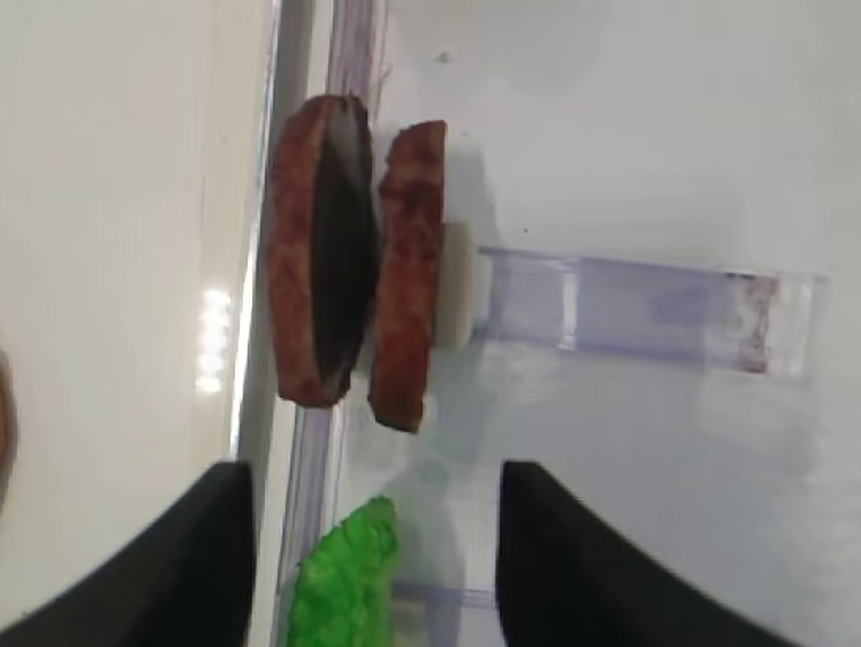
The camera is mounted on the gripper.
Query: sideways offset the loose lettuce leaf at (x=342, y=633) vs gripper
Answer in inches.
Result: left: 0.4 inches
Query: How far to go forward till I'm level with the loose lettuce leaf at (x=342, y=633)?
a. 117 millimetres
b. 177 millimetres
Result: a. 117 millimetres
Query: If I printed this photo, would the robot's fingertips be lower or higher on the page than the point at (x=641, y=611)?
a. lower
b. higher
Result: b. higher
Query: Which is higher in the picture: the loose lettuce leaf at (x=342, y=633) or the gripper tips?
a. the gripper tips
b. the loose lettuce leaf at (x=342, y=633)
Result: a. the gripper tips
